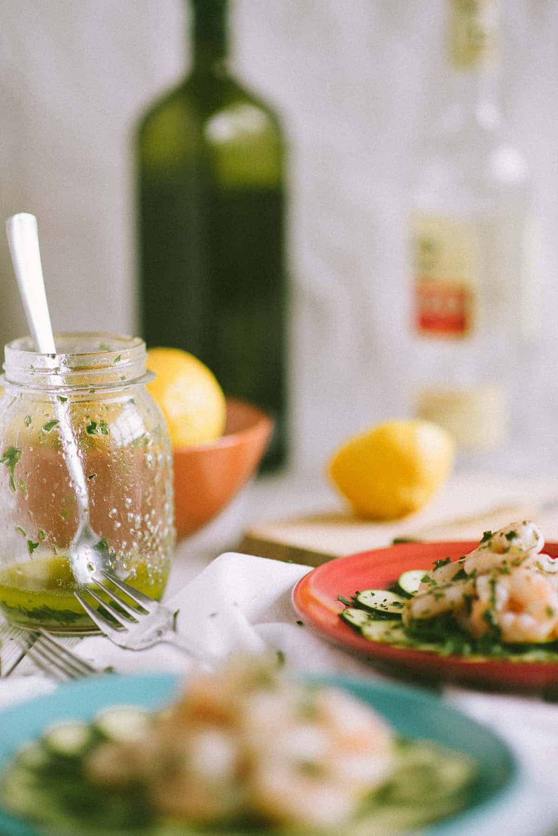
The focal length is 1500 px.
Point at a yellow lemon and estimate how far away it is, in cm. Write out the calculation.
Position in the image: (393, 467)
Endpoints: (338, 487), (454, 444)
Span in the image = √((454 - 338)² + (487 - 444)²) = 124 px
Real span ≈ 7.6 cm
Depth = focal length · real span / span in the image = 1500 · 7.6 / 124 = 91.9 cm
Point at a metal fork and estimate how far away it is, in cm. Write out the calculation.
Position in the image: (132, 618)
Endpoints: (82, 587), (206, 661)
Span in the image = √((206 - 82)² + (661 - 587)²) = 144 px
Real span ≈ 6.4 cm
Depth = focal length · real span / span in the image = 1500 · 6.4 / 144 = 66.7 cm
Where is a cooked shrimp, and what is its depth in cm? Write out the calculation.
Position in the image: (504, 547)
Endpoints: (463, 566), (540, 532)
Span in the image = √((540 - 463)² + (566 - 532)²) = 84 px
Real span ≈ 3.7 cm
Depth = focal length · real span / span in the image = 1500 · 3.7 / 84 = 66.1 cm
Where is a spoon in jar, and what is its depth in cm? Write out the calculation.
Position in the image: (43, 340)
Endpoints: (18, 215), (89, 579)
Span in the image = √((89 - 18)² + (579 - 215)²) = 371 px
Real span ≈ 17.8 cm
Depth = focal length · real span / span in the image = 1500 · 17.8 / 371 = 72.0 cm
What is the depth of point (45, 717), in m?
0.558
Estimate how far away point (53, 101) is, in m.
1.197
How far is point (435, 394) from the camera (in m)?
1.148
